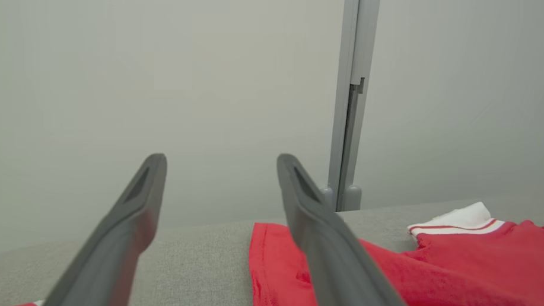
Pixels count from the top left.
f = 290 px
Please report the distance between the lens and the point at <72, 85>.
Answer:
~51.7 centimeters
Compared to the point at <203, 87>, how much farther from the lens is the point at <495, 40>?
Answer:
~9.0 centimeters
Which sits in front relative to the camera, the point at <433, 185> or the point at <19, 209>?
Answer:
the point at <19, 209>
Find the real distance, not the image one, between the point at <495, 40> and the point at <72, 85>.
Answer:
~87.8 centimeters
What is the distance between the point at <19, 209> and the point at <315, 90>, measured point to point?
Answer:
~71.7 centimeters
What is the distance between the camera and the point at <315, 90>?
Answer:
~62.8 centimeters
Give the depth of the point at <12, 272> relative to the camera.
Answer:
~31.3 centimeters
